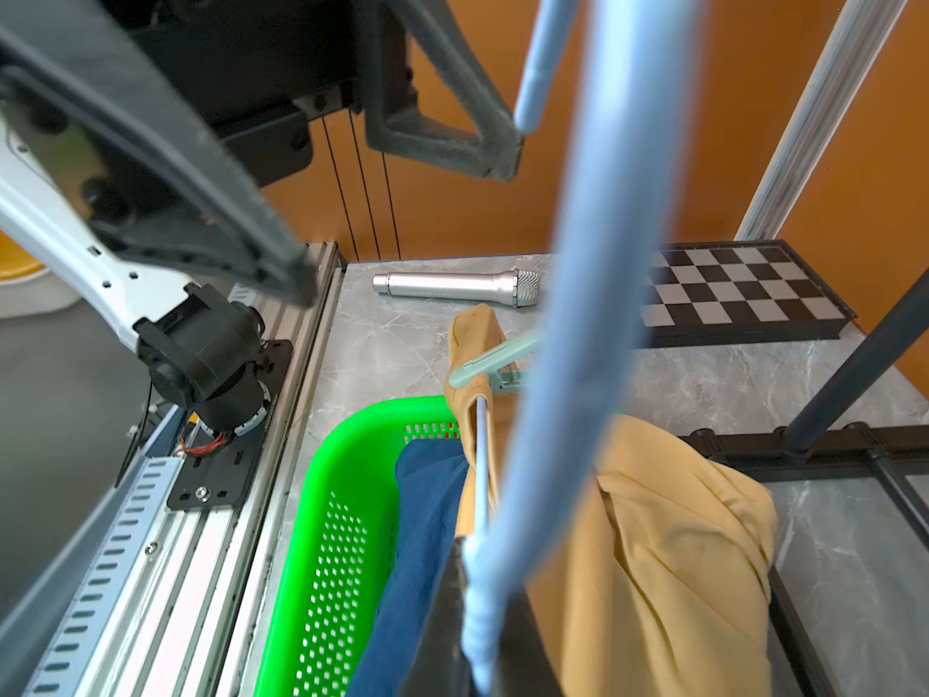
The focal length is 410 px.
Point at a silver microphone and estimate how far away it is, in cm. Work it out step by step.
Pixel: (459, 285)
Edge pixels: (373, 288), (539, 288)
Size in pixels = 539 - 373 = 166 px
Actual size ~ 23.3 cm
Distance from the camera = focal length * actual size / size in pixels = 410 * 23.3 / 166 = 57.5 cm
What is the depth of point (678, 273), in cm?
55.5
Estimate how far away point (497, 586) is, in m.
0.069
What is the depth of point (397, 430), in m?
0.347
